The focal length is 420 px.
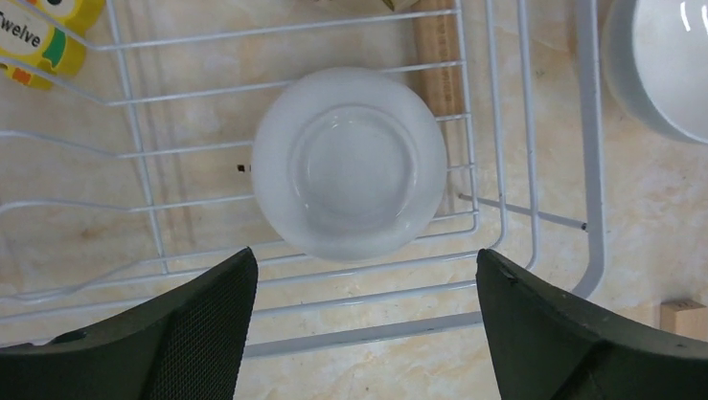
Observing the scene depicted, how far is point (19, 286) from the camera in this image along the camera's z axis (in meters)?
0.267

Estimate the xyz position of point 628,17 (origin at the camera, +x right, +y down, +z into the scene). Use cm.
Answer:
(14.3, -9.5, 21.1)

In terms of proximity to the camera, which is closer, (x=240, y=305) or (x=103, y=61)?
(x=240, y=305)

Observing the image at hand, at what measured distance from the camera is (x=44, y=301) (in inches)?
10.62

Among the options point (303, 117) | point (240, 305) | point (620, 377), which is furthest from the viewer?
point (303, 117)

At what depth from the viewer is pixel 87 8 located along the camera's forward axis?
23.8 cm

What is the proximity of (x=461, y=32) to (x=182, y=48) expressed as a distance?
17.1 centimetres

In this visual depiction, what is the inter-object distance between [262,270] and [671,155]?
29.4 centimetres

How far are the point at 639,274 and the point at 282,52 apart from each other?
0.961ft

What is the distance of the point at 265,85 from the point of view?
0.259m

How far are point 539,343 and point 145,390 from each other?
8.2cm

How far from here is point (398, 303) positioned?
284 millimetres

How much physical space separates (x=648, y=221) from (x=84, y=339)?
335 mm

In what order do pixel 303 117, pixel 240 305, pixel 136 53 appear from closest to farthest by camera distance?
pixel 240 305 < pixel 303 117 < pixel 136 53

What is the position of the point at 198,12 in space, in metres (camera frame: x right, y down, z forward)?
(-0.093, -0.113, 0.252)

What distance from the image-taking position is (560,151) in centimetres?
27.6

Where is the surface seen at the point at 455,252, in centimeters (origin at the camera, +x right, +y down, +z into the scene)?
(7.0, 3.6, 28.2)

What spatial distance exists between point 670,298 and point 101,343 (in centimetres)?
36.1

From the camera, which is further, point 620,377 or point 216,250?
point 216,250

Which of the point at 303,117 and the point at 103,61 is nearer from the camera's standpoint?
the point at 303,117

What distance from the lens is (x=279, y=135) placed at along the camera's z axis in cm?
19.2

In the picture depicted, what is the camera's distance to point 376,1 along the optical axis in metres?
0.216

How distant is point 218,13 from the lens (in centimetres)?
25.3
